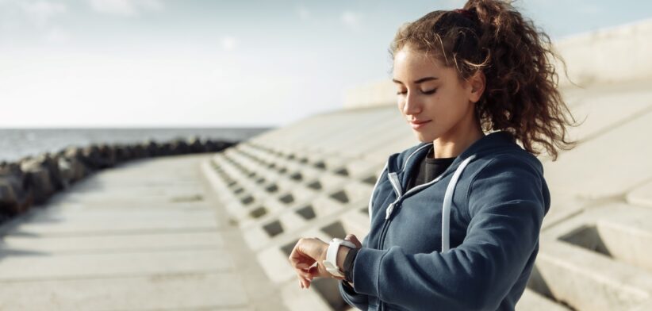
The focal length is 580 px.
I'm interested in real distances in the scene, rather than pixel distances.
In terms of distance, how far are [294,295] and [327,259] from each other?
103 inches

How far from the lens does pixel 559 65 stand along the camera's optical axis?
777cm

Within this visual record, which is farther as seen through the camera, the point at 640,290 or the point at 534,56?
the point at 640,290

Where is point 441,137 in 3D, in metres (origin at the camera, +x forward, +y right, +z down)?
(1.77, 0.35, -0.05)

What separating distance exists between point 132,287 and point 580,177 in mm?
3357

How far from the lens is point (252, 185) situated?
897 centimetres

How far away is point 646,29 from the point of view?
6.59 meters

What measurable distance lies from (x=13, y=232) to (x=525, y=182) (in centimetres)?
644

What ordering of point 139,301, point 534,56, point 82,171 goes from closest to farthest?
point 534,56 → point 139,301 → point 82,171

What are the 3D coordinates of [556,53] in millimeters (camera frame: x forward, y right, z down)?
(1848, 730, -323)

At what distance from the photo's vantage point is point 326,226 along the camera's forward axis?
16.2ft

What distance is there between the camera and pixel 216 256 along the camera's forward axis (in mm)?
5398

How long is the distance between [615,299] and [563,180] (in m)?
1.60

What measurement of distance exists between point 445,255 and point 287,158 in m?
8.84

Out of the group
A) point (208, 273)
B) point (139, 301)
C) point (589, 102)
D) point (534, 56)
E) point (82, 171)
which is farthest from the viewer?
point (82, 171)

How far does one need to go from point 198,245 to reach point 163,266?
79cm

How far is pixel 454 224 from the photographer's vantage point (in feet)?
5.01

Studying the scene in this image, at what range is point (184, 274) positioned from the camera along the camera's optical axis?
15.9 feet

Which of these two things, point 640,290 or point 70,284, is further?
point 70,284

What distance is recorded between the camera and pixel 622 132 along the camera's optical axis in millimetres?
4500

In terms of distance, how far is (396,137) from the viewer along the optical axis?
7918mm

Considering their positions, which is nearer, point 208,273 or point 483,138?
point 483,138

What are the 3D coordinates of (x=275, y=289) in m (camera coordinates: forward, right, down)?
(4.34, -0.37, 1.00)
